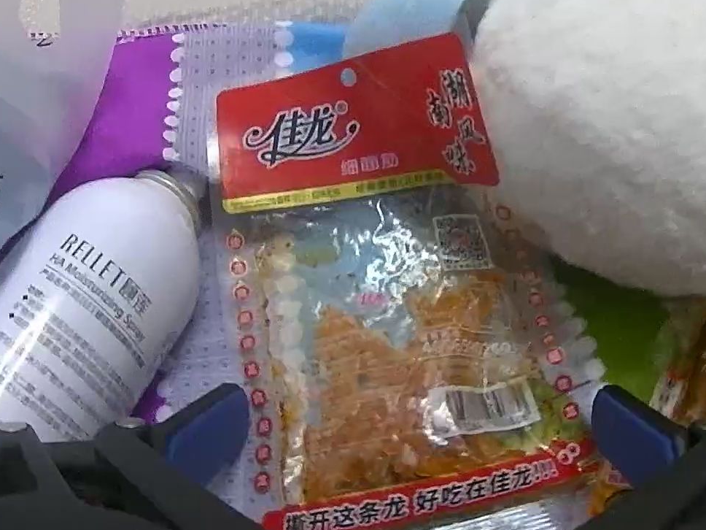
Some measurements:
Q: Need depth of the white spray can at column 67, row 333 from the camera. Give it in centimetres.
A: 9.9 centimetres
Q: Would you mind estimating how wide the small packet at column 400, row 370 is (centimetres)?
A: 9.1 centimetres
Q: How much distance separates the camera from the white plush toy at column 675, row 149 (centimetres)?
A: 11.3 centimetres
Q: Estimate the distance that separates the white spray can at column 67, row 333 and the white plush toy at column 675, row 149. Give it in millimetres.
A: 140 millimetres
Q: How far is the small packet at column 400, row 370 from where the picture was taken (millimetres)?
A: 144 millimetres
